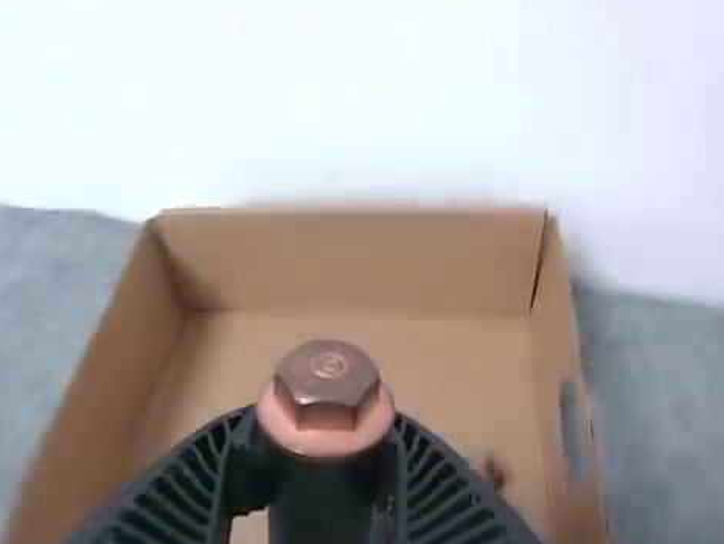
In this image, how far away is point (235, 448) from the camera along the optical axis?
11.4 centimetres

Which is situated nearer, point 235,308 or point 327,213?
point 327,213

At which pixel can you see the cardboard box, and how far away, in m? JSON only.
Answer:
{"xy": [176, 372], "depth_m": 0.350}

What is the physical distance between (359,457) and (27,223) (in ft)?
1.386

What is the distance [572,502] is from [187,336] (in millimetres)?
209

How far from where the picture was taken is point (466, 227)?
0.326 metres

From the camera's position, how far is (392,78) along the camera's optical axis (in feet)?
1.079

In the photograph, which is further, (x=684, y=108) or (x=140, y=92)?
(x=140, y=92)

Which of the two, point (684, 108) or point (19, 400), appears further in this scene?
point (19, 400)

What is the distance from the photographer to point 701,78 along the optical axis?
0.962 feet

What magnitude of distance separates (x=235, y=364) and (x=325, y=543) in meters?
0.240

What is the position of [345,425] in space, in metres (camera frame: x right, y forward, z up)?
(-0.003, 0.110, -0.024)

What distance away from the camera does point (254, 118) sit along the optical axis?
367mm

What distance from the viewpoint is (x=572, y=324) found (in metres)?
0.279

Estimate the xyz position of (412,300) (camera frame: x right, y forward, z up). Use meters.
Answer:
(0.026, 0.362, -0.015)

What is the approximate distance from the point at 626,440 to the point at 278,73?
0.234 metres

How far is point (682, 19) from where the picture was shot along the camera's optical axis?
0.279 m

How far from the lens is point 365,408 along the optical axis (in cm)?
11.2
